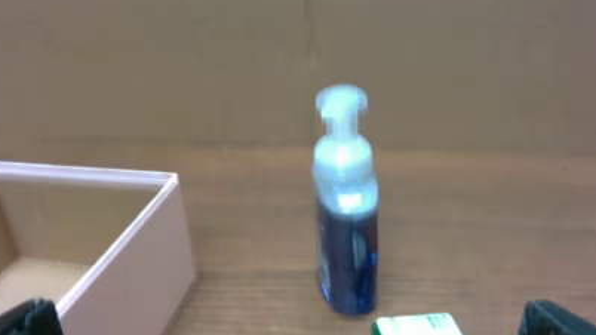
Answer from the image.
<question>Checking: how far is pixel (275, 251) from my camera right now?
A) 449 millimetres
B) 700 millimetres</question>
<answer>A)</answer>
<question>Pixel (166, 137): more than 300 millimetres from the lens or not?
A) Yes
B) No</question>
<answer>A)</answer>
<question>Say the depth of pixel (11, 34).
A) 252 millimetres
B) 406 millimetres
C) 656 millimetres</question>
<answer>C)</answer>
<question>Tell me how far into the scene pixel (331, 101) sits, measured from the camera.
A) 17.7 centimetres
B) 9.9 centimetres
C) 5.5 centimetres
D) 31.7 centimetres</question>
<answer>D)</answer>
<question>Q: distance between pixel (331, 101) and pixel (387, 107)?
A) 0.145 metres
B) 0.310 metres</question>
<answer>B)</answer>
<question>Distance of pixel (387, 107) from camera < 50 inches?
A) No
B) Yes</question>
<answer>B)</answer>
